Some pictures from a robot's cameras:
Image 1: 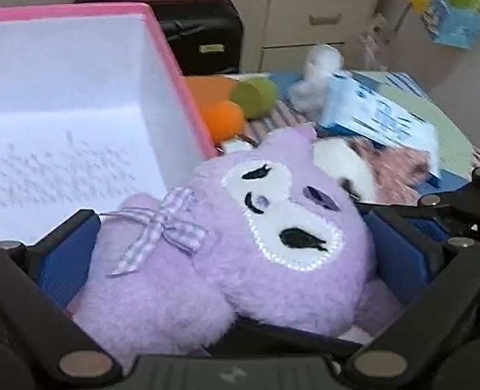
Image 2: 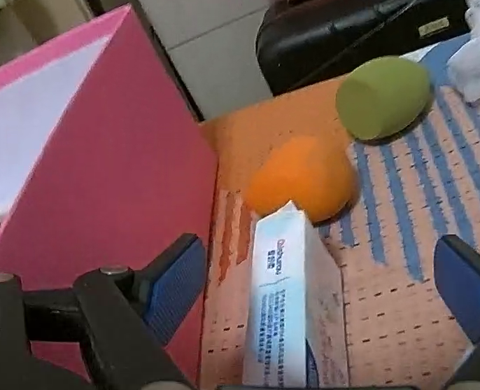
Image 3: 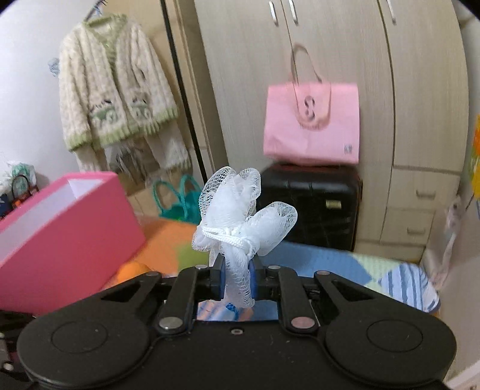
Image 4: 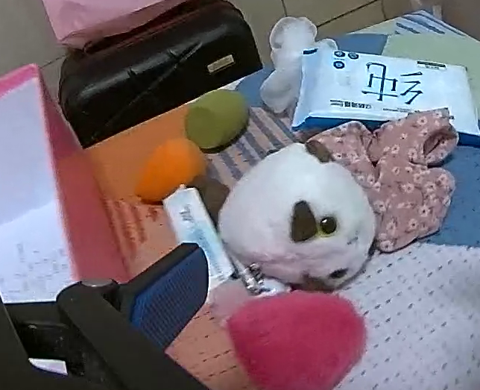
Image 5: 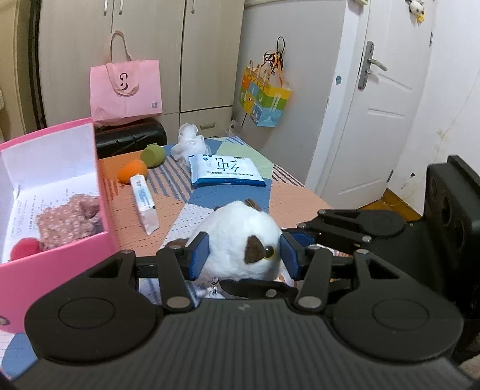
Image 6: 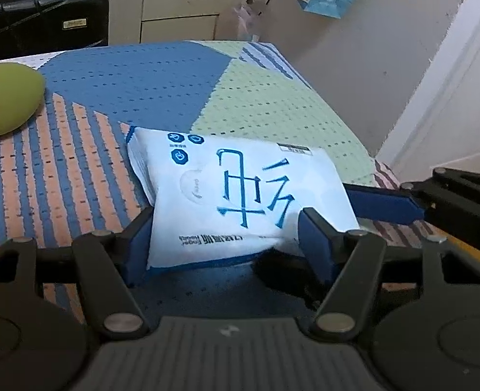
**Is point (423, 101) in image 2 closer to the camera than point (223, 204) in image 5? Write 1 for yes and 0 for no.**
1

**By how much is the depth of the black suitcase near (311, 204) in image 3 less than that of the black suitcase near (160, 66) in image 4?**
23.0cm

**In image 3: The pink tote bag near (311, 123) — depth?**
63.0cm

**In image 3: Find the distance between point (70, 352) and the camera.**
3.5cm

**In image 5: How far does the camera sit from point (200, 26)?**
89.2cm

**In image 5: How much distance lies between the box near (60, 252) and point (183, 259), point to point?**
9.4cm

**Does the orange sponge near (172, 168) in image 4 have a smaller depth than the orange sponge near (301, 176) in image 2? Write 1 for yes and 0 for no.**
0

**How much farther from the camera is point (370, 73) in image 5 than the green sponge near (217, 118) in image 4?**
35.1cm

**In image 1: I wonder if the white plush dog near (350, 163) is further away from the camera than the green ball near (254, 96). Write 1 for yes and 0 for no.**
0

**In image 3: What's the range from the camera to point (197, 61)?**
92.6cm

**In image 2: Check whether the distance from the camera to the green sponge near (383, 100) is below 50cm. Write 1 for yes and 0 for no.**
1

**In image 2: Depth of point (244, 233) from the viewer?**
25.9cm

